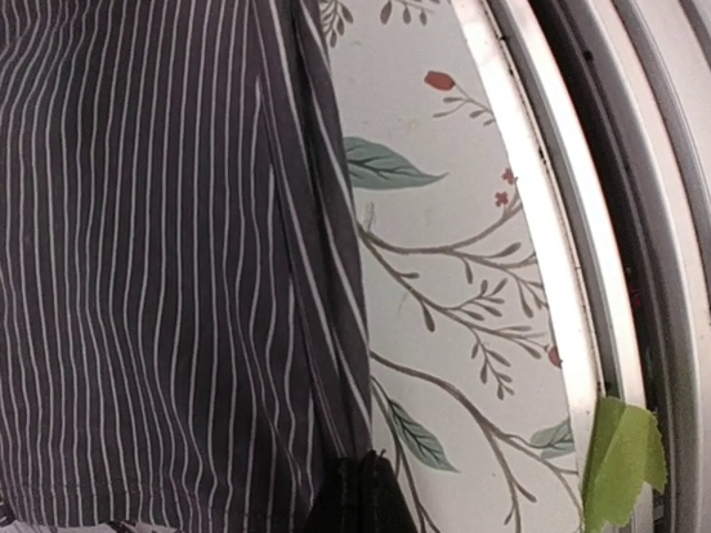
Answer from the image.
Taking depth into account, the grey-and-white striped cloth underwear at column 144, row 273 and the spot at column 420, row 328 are 8.1 cm apart.
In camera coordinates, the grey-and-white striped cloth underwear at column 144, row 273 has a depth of 11.9 cm.
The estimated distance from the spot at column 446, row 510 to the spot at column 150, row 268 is 11.6 cm.
